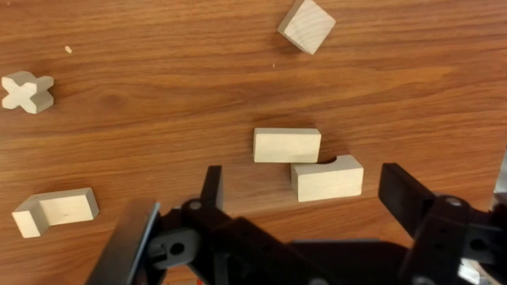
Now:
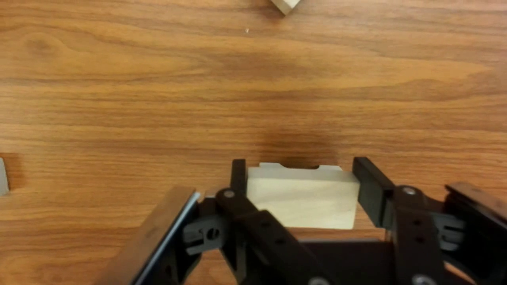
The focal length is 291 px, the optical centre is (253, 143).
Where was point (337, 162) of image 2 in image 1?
[349, 152]
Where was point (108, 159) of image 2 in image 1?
[175, 175]
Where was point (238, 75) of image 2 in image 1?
[269, 100]
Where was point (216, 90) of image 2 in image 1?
[253, 113]
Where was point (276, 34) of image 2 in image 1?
[296, 65]
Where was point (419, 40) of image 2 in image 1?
[404, 55]
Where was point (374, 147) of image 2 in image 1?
[376, 137]
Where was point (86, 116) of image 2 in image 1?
[154, 147]
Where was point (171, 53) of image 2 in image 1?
[216, 90]
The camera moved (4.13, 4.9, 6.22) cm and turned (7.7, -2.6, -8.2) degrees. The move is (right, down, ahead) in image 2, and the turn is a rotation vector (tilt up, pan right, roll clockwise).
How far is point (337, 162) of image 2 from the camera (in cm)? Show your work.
Same point in image 1: (349, 152)
Lens distortion: small
Without the rotation = (349, 152) rotated by (-7.7, 2.6, 8.2) degrees = (360, 207)
Disparity in y = 207 - 162 = 45 px
Pixels from centre = 207 - 143 = 64 px
Depth = (focal length × move down - pixels from centre × move ahead) / disparity = (291 × 4.9 - 64 × 6.22) / 45 = (1425.9 - 398.08) / 45 = 1027.82 / 45 = 22.8 cm
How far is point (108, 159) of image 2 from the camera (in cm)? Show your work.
Same point in image 1: (175, 175)
Lens distortion: small
Without the rotation = (175, 175) rotated by (-7.7, 2.6, 8.2) degrees = (181, 204)
Disparity in x = 181 - 108 = 73 px
Pixels from centre = 181 - 253 = -72 px
Depth = (focal length × move right - pixels from centre × move ahead) / disparity = (291 × 4.13 - (-72) × 6.22) / 73 = (1201.83 - (-447.84)) / 73 = 1649.67 / 73 = 22.6 cm
